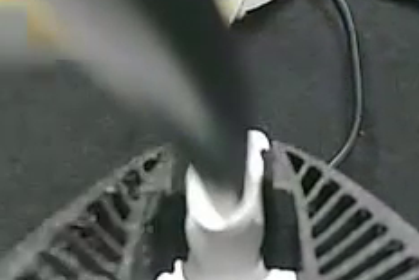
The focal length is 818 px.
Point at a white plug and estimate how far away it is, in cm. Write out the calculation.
Location: (222, 219)
Edge pixels: (187, 208), (263, 210)
Size in pixels = sqrt((263 - 187)^2 + (210 - 208)^2) = 76 px
Real size: about 1.1 cm
Depth = focal length * real size / size in pixels = 818 * 1.1 / 76 = 11.8 cm
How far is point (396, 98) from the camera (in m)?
0.324
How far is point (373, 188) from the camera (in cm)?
29.5
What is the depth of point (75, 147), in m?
0.280
